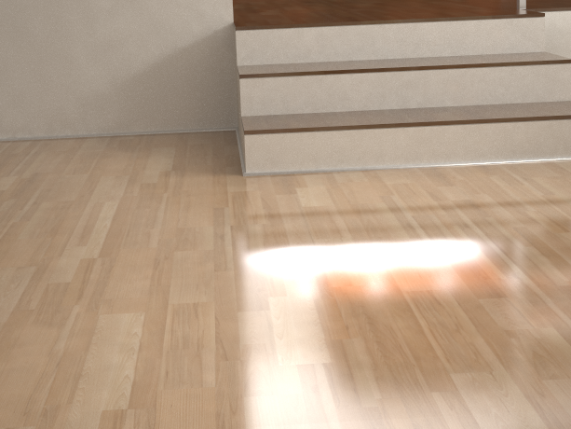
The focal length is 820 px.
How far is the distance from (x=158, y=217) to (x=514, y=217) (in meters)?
0.96

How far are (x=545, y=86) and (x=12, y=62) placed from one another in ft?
6.84

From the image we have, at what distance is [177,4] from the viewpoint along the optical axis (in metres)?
3.24

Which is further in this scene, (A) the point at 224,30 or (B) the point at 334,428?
(A) the point at 224,30

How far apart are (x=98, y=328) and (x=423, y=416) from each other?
656mm

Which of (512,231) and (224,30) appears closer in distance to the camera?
(512,231)

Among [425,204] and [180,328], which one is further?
[425,204]

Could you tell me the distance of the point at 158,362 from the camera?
4.98 ft

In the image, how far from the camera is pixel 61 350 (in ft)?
5.14

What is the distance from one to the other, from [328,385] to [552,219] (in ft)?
3.39

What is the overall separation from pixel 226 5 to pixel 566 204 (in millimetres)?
1599

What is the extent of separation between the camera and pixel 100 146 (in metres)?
3.18

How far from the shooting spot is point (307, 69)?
293 cm

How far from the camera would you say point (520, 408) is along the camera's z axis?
4.47ft

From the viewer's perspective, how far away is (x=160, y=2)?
323cm

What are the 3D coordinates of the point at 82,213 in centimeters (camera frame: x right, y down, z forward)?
(-59, 0, 236)

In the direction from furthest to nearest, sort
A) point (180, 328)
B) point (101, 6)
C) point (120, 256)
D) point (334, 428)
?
point (101, 6) → point (120, 256) → point (180, 328) → point (334, 428)

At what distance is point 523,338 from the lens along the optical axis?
5.19 ft

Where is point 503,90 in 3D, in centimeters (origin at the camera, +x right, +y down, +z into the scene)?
(79, -44, 296)

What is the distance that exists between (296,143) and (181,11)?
3.07ft

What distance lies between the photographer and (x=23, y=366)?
1.51 m

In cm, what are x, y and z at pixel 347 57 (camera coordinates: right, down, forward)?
(24, -60, 312)

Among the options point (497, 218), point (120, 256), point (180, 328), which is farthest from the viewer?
point (497, 218)
